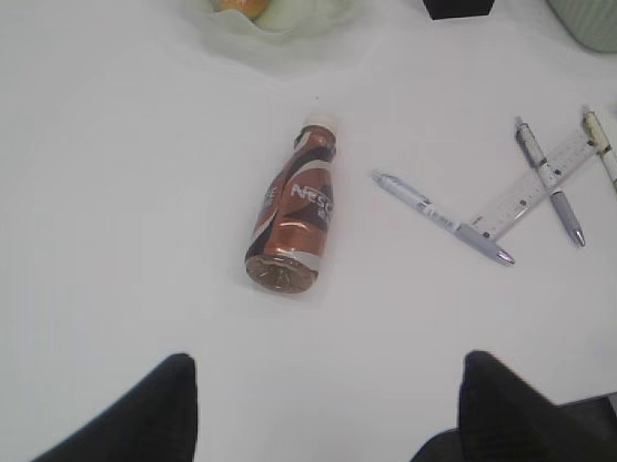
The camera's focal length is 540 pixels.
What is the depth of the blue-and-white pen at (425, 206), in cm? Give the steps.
Real span ≈ 14.8 cm
Edge pixels: (374, 172), (512, 264)
Apparent span = √((512 − 374)² + (264 − 172)²) = 166 px
Distance from the camera = focal length × real span ÷ apparent span = 540 × 14.8 ÷ 166 = 48.1 cm
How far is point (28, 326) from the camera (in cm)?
41.2
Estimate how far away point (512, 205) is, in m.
0.503
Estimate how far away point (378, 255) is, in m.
0.470
